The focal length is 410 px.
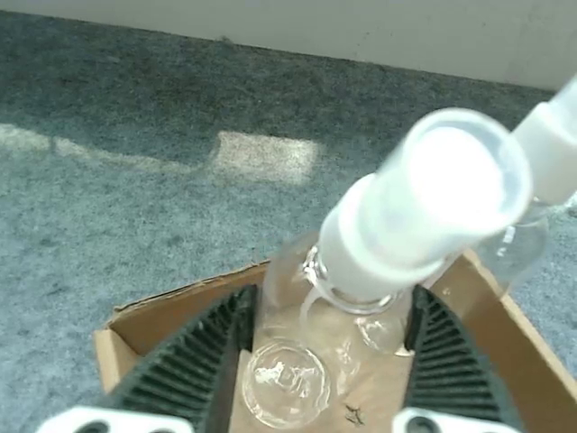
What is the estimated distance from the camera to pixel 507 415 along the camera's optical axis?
0.074 m

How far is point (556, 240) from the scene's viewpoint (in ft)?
0.812

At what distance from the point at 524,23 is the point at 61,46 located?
32.8 cm

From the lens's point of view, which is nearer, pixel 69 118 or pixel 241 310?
pixel 241 310

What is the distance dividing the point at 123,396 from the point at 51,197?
0.565ft

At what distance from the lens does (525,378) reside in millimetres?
165

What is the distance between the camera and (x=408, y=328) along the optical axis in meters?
0.106

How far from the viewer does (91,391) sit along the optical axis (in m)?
0.164

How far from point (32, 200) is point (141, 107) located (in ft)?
0.284

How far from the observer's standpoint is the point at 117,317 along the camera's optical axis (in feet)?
0.469

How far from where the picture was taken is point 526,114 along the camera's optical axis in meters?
0.314

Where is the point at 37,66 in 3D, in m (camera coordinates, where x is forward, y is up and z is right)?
(0.266, 0.099, -0.171)

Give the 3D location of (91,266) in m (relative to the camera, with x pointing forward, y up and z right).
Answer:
(0.194, -0.023, -0.099)

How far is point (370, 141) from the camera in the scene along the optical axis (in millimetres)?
272

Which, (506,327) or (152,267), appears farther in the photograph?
(152,267)

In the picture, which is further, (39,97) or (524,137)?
(39,97)

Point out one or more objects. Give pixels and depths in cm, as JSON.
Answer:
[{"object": "shallow brown cardboard box", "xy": [118, 339], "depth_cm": 14.4}]

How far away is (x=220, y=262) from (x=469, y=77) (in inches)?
10.13
